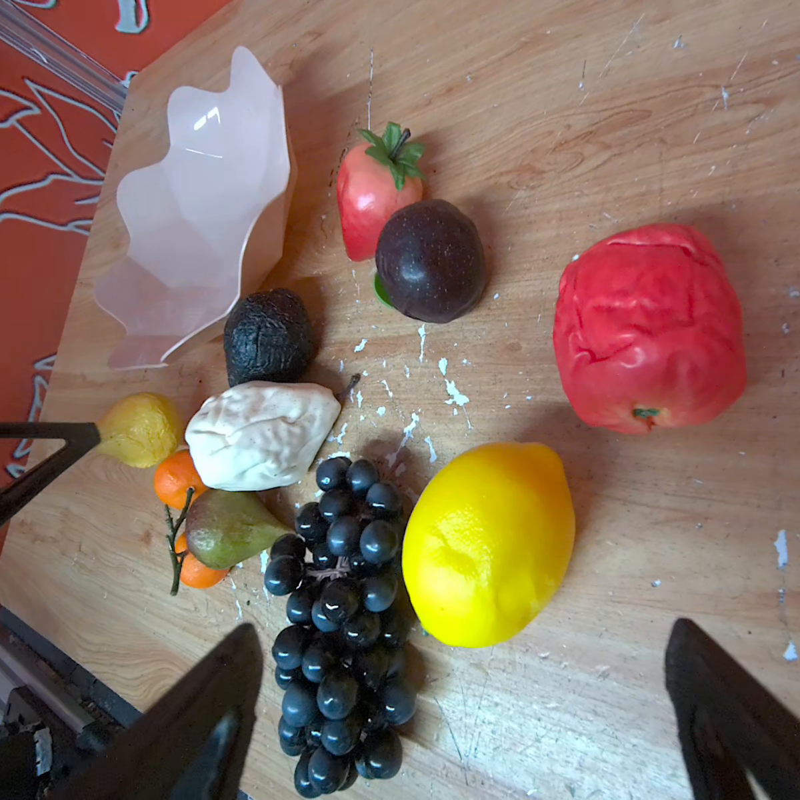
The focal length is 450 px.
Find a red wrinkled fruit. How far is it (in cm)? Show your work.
Location: (651, 354)
Endpoints: (630, 231), (664, 426)
Size in the image = √((664 - 630)² + (426 - 231)²) = 198 px
True size ≈ 6.8 cm
Depth = focal length × true size / size in the image = 450 × 6.8 / 198 = 15.5 cm
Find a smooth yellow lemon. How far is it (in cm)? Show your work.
Location: (140, 429)
Endpoints: (141, 393), (141, 467)
Size in the image = 467 - 393 = 74 px
True size ≈ 5.5 cm
Depth = focal length × true size / size in the image = 450 × 5.5 / 74 = 33.4 cm
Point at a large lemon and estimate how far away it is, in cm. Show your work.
Location: (491, 523)
Endpoints: (403, 545), (573, 545)
Size in the image = 573 - 403 = 170 px
True size ≈ 7.0 cm
Depth = focal length × true size / size in the image = 450 × 7.0 / 170 = 18.5 cm
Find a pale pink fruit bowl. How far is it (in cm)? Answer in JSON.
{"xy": [202, 204], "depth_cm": 45.7}
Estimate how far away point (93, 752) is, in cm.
37.6
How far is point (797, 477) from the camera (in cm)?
17.3
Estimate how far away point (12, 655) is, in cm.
50.1
